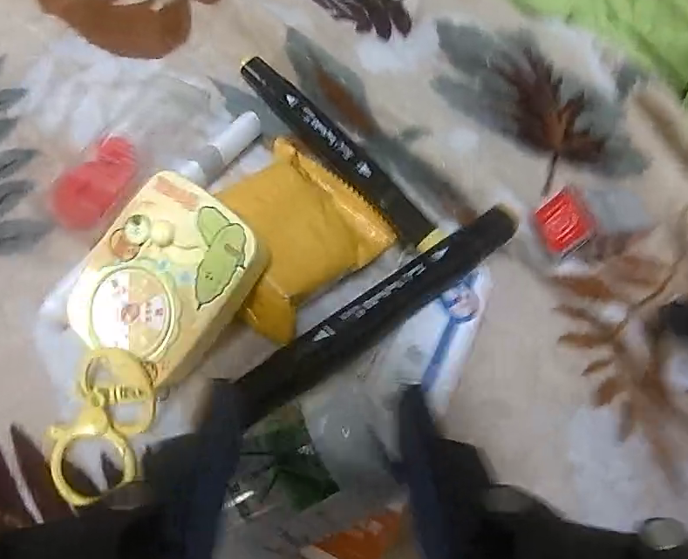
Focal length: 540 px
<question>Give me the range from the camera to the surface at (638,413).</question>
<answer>~23.7 centimetres</answer>
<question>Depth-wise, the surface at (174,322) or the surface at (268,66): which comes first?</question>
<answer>the surface at (174,322)</answer>
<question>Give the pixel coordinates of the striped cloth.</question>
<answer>striped cloth not visible</answer>
